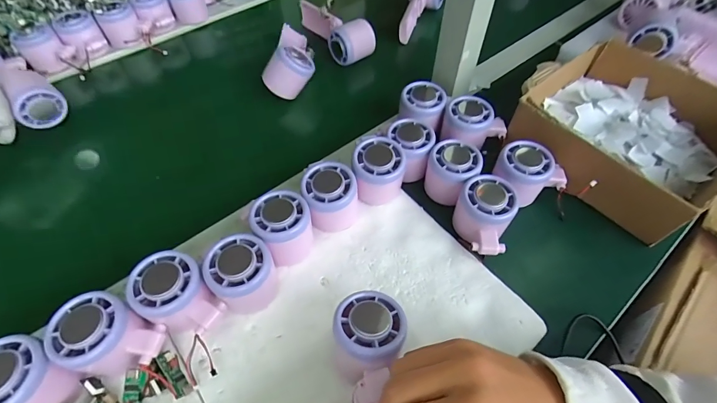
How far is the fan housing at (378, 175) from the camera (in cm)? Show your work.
Edge pixels: (377, 136), (377, 205)
Real span ≈ 7.5 cm
Apparent span = 205 − 136 = 69 px
Focal length ≈ 370 px
Depth = focal length × real span / apparent span = 370 × 7.5 / 69 = 40.2 cm
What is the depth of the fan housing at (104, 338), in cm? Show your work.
Edge pixels: (44, 335), (165, 335)
Real span ≈ 9.6 cm
Apparent span = 165 − 44 = 121 px
Depth = focal length × real span / apparent span = 370 × 9.6 / 121 = 29.4 cm
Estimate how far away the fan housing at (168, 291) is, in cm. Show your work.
Edge pixels: (127, 303), (223, 303)
Real span ≈ 8.2 cm
Apparent span = 223 − 127 = 96 px
Depth = focal length × real span / apparent span = 370 × 8.2 / 96 = 31.6 cm
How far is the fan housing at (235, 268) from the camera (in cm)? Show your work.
Edge pixels: (241, 233), (241, 313)
Real span ≈ 7.2 cm
Apparent span = 313 − 233 = 80 px
Depth = focal length × real span / apparent span = 370 × 7.2 / 80 = 33.3 cm
